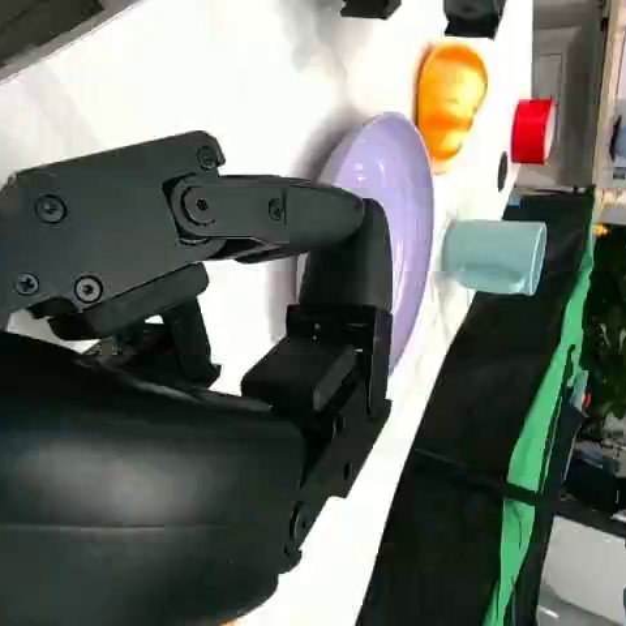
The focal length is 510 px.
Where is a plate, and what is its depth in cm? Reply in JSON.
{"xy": [408, 183], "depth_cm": 40.2}
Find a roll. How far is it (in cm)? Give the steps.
Pixel: (453, 98)
Edges: (415, 103), (479, 110)
Size in pixels = √((479 - 415)² + (110 - 103)²) = 64 px
Physical size ≈ 5.3 cm
Distance = focal length × physical size / size in pixels = 510 × 5.3 / 64 = 42.2 cm
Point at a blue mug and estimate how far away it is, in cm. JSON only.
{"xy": [496, 256], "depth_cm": 52.2}
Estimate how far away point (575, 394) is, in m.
1.45
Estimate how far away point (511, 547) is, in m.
0.86
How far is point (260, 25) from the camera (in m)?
0.25
